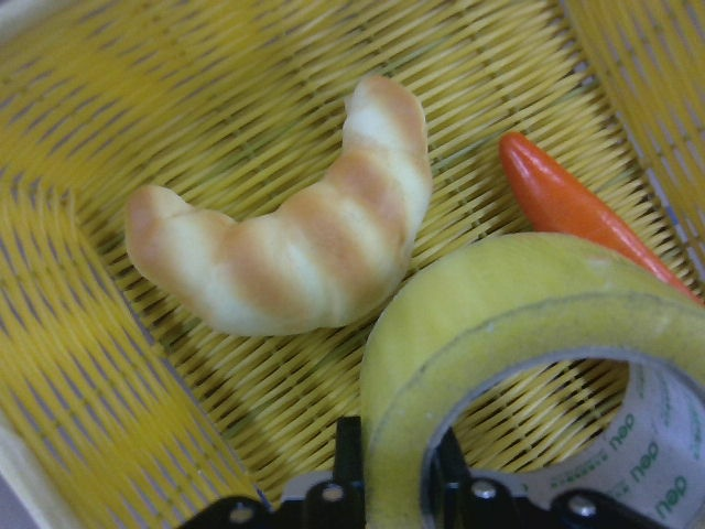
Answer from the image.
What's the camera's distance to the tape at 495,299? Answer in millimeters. roughly 123 millimeters
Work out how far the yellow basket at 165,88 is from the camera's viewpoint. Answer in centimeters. roughly 18.8 centimeters
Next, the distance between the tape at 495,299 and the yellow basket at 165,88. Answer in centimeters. roughly 14.3 centimeters
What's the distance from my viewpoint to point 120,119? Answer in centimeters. roughly 18.7 centimeters
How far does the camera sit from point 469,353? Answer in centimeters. roughly 11.8 centimeters
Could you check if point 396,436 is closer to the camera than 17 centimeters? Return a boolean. true
